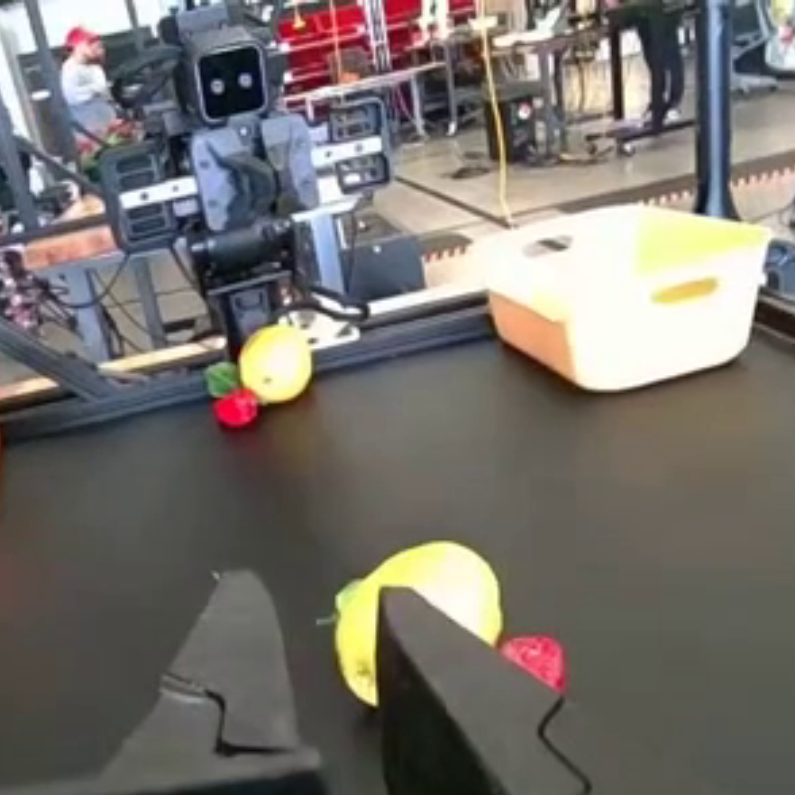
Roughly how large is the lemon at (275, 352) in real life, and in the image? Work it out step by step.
Real size ≈ 6.1 cm
Edges: (275, 325), (275, 401)
Apparent size = 401 - 325 = 76 px
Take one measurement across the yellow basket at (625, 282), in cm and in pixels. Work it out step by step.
Real size ≈ 18.5 cm
Edges: (497, 320), (763, 272)
Apparent size = √((763 - 497)² + (320 - 272)²) = 270 px
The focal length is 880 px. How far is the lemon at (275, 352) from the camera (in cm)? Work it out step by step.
Depth = focal length · real size / apparent size = 880 · 6.1 / 76 = 70.6 cm
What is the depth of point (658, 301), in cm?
54.7
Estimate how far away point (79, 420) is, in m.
0.750
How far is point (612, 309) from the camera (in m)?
0.550
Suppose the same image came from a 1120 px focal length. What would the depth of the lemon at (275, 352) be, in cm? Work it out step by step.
Depth = focal length · real size / apparent size = 1120 · 6.1 / 76 = 89.9 cm
